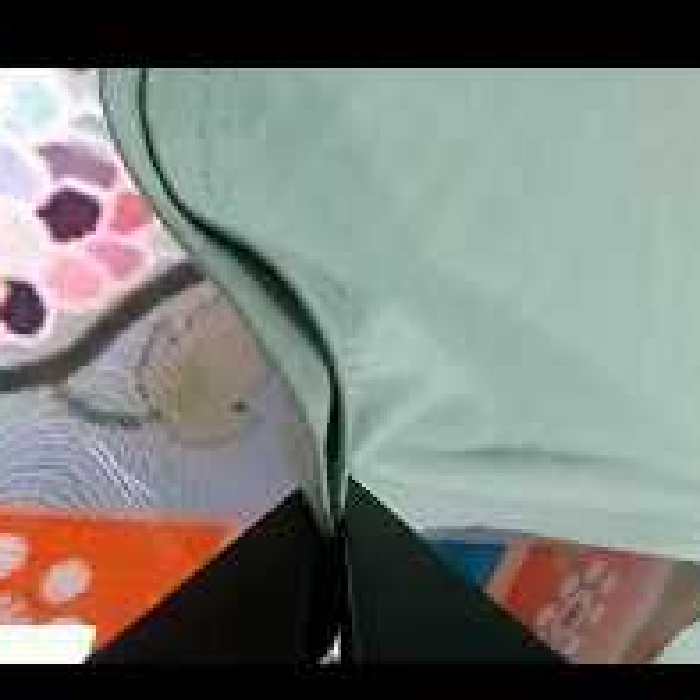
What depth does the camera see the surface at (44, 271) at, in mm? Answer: The distance from the camera to the surface at (44, 271) is 195mm.
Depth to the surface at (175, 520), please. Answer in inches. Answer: The estimated depth of the surface at (175, 520) from the camera is 9.9in.
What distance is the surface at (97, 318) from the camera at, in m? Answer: From the viewpoint of this photo, the surface at (97, 318) is 0.208m away.
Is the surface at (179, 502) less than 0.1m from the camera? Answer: No.
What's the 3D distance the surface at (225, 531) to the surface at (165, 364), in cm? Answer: A string stretched from the surface at (225, 531) to the surface at (165, 364) would measure 6.7cm.
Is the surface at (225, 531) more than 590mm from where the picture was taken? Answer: No.
